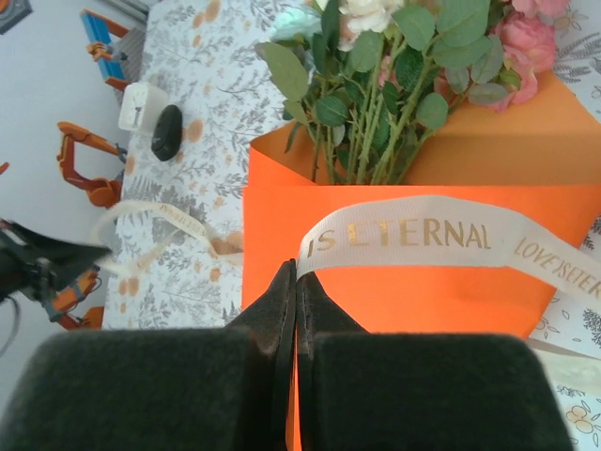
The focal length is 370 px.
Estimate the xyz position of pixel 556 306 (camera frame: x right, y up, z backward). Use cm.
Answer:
(19.2, -6.3, -27.6)

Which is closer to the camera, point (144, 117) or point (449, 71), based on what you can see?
point (449, 71)

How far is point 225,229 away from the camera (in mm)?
528

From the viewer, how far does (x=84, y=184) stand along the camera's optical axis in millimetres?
758

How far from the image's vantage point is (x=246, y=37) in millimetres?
546

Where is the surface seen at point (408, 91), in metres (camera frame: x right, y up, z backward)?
(0.091, 0.114, -0.316)

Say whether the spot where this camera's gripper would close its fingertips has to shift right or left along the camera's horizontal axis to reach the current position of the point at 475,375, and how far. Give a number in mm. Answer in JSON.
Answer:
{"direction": "right", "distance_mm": 17}

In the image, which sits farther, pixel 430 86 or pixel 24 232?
pixel 24 232

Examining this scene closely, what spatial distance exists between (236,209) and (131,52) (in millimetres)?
543

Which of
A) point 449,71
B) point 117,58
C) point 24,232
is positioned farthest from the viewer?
point 117,58

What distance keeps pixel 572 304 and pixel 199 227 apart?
46.5cm

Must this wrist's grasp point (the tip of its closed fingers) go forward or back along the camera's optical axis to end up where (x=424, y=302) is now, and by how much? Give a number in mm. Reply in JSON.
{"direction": "forward", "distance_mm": 138}

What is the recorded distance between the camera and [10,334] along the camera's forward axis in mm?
681

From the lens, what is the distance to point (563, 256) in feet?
0.50

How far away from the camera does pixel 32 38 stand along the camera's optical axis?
0.67m

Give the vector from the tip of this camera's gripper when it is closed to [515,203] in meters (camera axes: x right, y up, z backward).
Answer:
(0.148, 0.033, -0.104)

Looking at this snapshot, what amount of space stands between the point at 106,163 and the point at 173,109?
0.27 meters

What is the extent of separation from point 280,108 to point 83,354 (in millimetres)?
481

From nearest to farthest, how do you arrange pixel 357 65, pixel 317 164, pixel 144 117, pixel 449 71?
1. pixel 449 71
2. pixel 357 65
3. pixel 317 164
4. pixel 144 117

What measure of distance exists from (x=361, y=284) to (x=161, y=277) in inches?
16.39

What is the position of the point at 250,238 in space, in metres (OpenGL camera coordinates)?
(-0.045, -0.012, -0.323)

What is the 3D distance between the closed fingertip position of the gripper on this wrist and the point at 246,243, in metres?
0.18

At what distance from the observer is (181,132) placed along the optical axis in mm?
624

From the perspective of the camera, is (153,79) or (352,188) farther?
(153,79)

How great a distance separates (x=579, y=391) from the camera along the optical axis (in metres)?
0.26

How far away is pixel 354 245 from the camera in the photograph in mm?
134

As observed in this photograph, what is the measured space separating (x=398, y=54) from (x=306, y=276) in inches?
10.20
